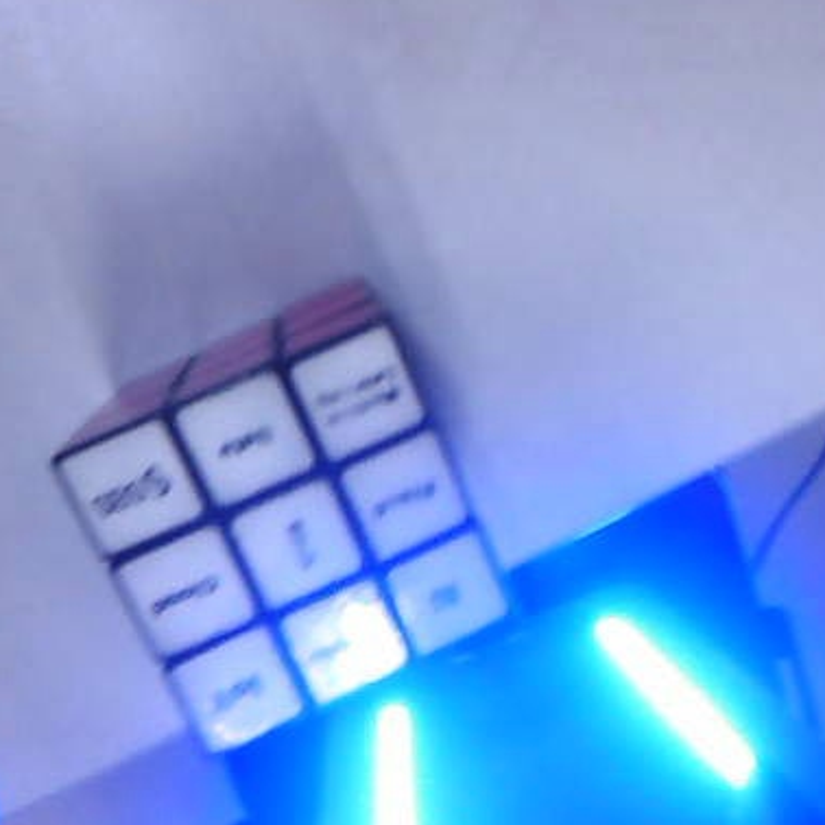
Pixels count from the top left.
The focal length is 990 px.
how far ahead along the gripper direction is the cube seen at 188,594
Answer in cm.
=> I'd say 6.0 centimetres.
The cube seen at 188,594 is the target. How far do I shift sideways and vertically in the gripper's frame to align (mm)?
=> It's 35 millimetres left and 31 millimetres down in the gripper's frame.
